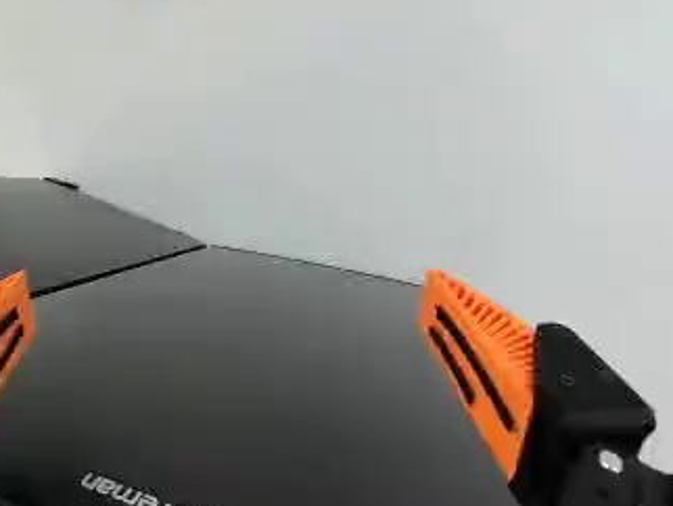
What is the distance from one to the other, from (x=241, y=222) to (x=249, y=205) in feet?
0.121

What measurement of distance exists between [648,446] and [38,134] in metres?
1.245

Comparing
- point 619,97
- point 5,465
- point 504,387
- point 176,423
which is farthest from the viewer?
point 619,97

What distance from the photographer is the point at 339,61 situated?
91.1cm

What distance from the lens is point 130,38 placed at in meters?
0.941

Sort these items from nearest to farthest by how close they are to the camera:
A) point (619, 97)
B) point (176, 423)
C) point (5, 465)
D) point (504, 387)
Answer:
1. point (504, 387)
2. point (5, 465)
3. point (176, 423)
4. point (619, 97)

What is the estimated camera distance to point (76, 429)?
0.246 m

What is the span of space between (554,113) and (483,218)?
0.206m

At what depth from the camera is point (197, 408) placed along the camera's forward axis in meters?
0.297

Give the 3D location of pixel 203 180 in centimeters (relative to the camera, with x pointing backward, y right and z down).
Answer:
(-95.9, -26.1, -14.3)

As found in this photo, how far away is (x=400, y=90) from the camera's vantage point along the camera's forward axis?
90.9 centimetres

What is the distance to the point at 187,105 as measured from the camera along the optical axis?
3.105 ft

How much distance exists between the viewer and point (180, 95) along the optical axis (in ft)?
3.101

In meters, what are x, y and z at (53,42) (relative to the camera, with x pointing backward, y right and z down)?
(-0.956, -0.622, -0.463)

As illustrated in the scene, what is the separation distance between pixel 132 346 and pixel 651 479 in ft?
1.042

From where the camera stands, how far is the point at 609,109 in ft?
2.904

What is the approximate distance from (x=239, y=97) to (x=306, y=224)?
282 millimetres

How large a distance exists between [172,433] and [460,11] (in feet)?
2.834

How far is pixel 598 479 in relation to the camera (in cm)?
12.4

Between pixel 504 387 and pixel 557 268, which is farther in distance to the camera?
pixel 557 268

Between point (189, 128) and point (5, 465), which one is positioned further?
point (189, 128)

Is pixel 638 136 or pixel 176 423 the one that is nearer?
pixel 176 423

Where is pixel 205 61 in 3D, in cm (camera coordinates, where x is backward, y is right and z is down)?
(-93.2, -25.6, -38.4)
